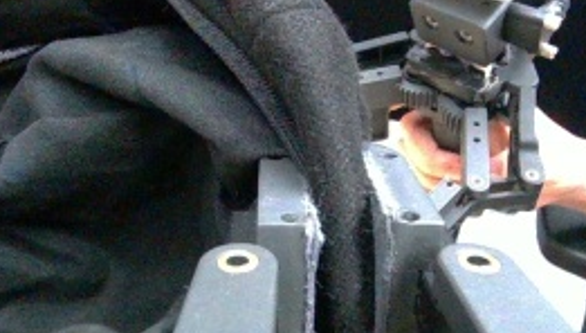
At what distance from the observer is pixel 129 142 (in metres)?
0.14

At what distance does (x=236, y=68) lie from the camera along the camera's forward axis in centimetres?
10.3

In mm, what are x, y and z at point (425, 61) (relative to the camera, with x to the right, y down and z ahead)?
(68, -54, 250)

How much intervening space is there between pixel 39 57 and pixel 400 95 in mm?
178

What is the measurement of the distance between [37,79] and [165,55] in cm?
4.4

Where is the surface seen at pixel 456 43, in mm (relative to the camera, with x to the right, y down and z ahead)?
(81, -61, 242)

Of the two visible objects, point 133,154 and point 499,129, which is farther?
point 499,129

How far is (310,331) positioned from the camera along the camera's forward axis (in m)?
0.09

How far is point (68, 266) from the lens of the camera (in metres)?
0.16

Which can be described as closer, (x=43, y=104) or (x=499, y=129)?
(x=43, y=104)

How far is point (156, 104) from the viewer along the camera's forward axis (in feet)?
0.38

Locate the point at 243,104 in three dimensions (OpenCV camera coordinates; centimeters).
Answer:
(-1.1, -1.4, 11.1)

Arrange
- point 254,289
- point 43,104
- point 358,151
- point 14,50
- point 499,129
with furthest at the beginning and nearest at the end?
point 499,129 > point 14,50 > point 43,104 > point 358,151 > point 254,289

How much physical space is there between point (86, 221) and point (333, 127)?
4.39 inches

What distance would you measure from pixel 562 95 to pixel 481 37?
54.68 inches

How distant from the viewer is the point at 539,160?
0.697 feet

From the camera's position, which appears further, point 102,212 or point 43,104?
point 102,212

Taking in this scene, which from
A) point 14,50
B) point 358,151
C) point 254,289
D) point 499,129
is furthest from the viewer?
point 499,129

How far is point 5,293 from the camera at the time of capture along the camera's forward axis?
16.1 cm

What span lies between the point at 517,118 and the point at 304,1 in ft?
0.54

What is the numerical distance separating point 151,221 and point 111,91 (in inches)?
2.13

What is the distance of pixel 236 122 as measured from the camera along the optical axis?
10.6 cm

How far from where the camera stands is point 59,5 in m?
0.14
